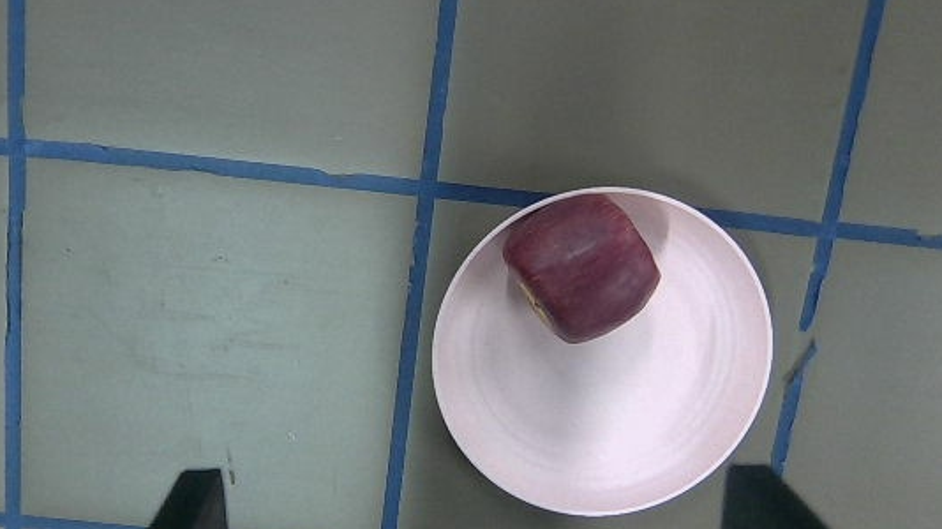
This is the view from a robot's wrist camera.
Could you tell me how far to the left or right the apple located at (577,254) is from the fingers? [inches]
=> right 2.6 inches
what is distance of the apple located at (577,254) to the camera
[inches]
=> 16.4 inches
